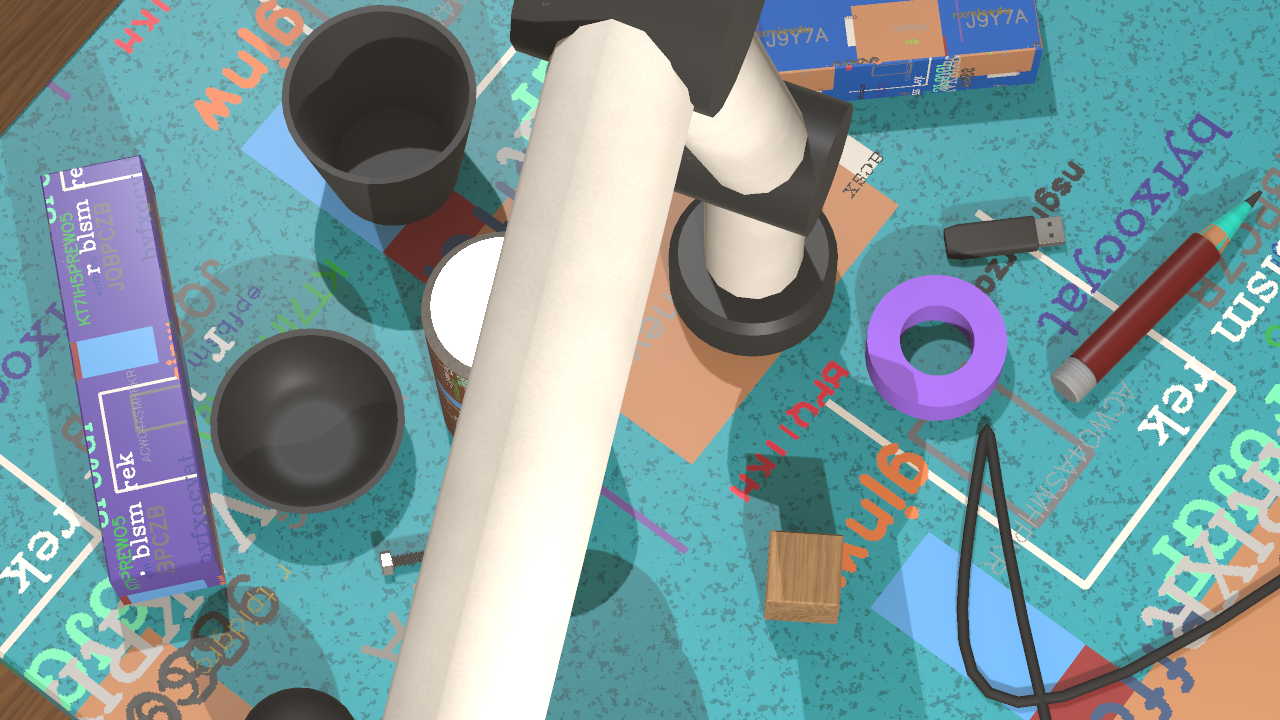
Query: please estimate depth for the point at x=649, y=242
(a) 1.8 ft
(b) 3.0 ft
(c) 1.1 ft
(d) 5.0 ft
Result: b
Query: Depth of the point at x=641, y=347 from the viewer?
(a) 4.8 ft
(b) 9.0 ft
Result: a
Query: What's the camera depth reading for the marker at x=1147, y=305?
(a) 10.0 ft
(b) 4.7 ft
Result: b
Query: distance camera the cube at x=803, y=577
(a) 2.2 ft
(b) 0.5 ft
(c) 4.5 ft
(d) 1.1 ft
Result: c
